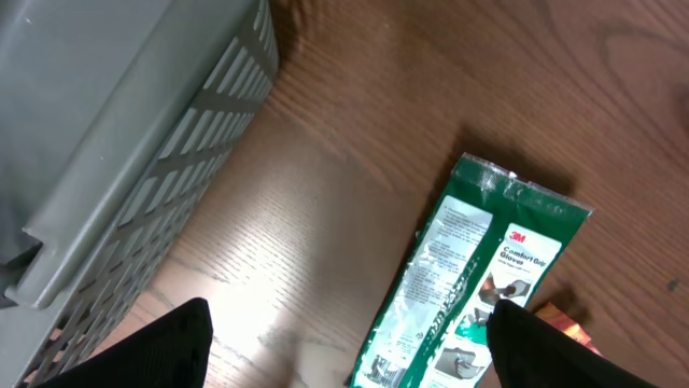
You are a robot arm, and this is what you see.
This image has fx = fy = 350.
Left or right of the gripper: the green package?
right

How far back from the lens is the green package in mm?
342 mm

